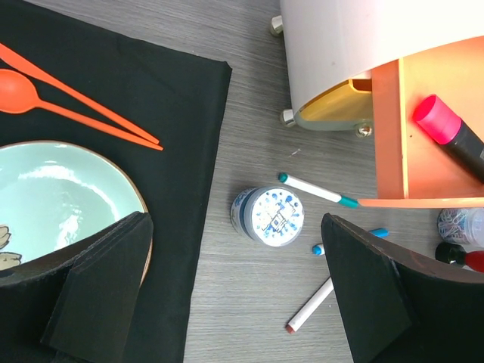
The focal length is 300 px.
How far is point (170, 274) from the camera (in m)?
0.329
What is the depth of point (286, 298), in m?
0.384
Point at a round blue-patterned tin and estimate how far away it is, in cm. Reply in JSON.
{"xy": [268, 213], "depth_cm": 30.8}
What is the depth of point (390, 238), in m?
0.443
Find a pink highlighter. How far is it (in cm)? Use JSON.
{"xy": [444, 126], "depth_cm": 22.8}
